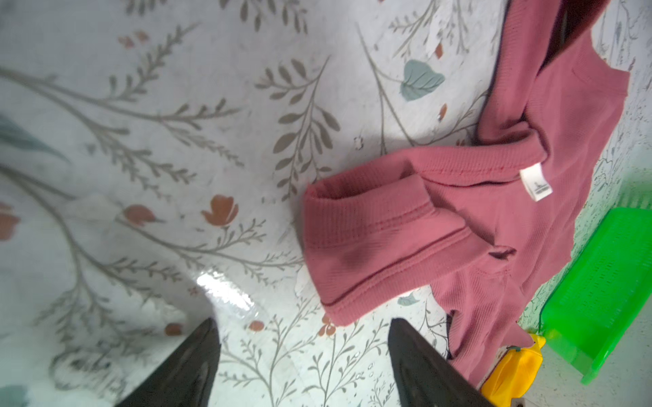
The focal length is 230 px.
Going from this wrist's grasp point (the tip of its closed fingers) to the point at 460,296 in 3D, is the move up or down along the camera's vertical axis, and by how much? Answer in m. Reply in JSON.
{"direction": "down", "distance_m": 0.024}

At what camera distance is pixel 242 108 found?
0.08m

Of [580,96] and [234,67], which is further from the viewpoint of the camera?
[580,96]

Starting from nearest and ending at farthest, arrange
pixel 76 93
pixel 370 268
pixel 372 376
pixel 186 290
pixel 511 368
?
pixel 76 93
pixel 186 290
pixel 370 268
pixel 372 376
pixel 511 368

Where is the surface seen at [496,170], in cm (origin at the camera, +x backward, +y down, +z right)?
(-13.6, -1.8, 11.1)

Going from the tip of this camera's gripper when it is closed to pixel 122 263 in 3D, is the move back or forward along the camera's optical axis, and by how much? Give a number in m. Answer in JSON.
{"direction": "back", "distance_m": 0.022}

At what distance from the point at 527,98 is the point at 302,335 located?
0.20 m

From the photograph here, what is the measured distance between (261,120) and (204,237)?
0.04 metres

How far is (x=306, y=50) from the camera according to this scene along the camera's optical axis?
0.262 ft

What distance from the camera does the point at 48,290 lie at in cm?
6.6

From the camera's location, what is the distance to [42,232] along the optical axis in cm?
6.2

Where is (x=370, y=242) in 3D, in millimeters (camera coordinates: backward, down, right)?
(-102, 17, 26)

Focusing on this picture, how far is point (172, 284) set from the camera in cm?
8.2

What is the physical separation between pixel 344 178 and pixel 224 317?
0.08 metres

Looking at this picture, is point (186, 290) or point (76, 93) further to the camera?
point (186, 290)

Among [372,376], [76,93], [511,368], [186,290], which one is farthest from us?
[511,368]

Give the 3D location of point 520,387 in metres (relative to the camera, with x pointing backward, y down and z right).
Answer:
(-0.422, 0.322, 0.389)

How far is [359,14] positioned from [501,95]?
11.4 cm

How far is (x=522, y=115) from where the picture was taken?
6.24 inches

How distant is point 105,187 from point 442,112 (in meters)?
0.15

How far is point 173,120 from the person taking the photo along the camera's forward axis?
2.69 inches

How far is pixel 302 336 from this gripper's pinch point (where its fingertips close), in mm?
34

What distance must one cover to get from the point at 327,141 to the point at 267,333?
0.09 m

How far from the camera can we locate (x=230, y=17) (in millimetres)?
67

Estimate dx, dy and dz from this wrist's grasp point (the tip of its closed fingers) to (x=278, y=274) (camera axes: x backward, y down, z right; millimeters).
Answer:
(-8, -20, -15)

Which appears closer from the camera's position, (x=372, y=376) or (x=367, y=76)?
(x=367, y=76)

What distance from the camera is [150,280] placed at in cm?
7.8
